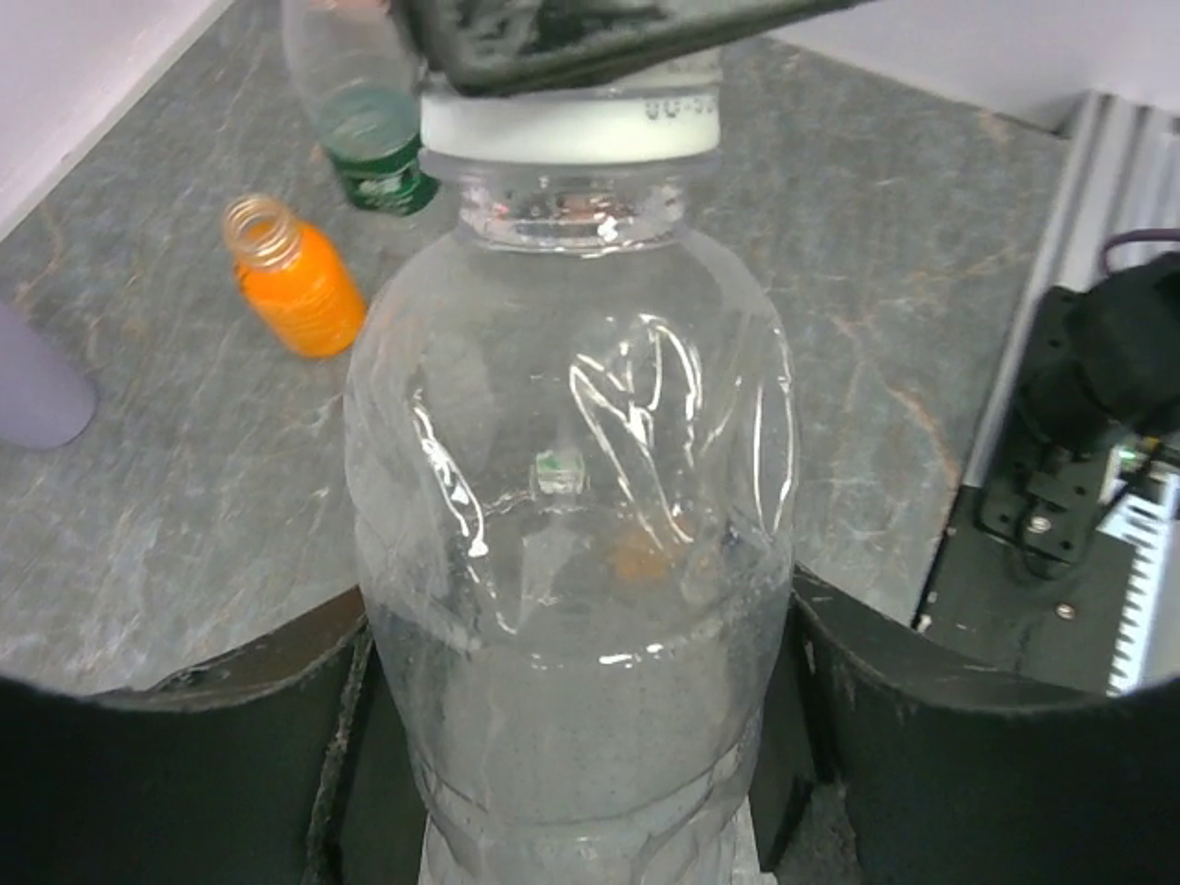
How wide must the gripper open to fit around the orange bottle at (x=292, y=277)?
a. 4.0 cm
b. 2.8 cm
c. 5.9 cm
c
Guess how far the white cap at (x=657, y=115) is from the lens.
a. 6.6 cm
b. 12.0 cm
a
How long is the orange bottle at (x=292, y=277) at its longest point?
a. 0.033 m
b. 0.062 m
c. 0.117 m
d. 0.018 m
c
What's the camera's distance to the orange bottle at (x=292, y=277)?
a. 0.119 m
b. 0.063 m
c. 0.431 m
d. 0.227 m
c
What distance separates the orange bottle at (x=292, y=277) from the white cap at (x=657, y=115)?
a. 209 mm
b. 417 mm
b
